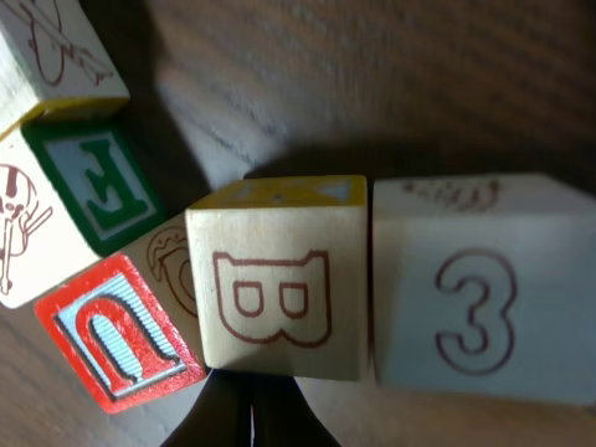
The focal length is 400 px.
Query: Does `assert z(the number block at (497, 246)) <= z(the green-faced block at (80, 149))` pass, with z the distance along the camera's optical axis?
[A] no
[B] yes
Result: [B]
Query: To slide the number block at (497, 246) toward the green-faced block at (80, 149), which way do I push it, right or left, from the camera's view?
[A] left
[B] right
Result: [A]
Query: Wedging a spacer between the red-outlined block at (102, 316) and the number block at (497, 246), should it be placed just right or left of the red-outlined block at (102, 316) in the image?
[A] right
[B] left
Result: [A]
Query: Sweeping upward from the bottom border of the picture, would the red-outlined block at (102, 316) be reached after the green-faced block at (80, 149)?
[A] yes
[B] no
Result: [B]
